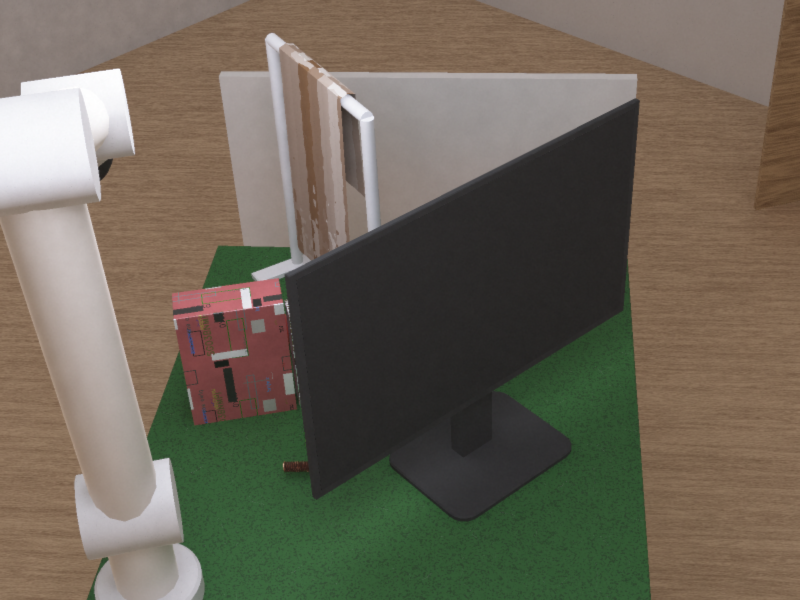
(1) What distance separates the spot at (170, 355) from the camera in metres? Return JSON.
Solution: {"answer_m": 3.22}
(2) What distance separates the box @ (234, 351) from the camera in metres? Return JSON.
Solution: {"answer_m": 1.79}
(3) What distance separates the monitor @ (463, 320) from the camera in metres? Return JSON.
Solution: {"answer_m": 1.60}
